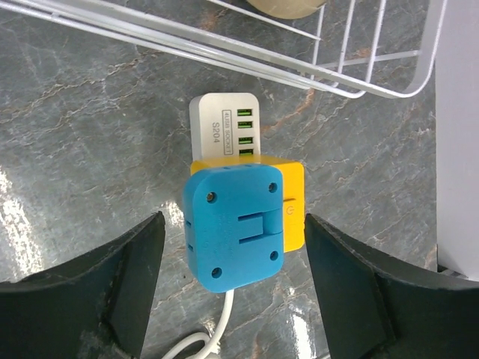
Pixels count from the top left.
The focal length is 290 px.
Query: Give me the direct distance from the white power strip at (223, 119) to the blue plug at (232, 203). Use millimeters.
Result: 92
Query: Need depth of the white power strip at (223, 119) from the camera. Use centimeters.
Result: 22.0
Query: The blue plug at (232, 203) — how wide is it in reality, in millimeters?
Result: 54
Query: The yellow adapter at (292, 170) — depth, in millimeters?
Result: 180
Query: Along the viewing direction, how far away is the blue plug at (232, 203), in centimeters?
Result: 14.9
